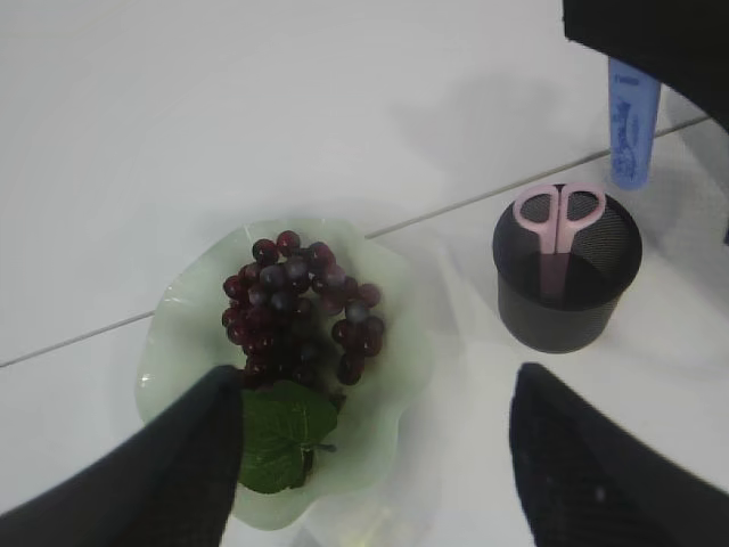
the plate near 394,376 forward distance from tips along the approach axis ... 24.4 cm
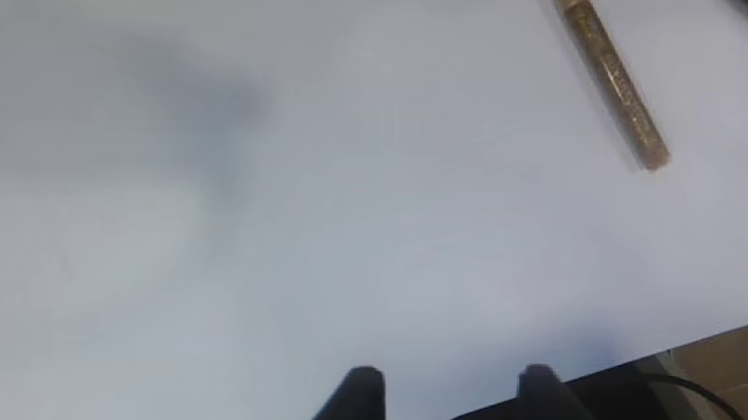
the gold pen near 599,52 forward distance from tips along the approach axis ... 25.9 cm
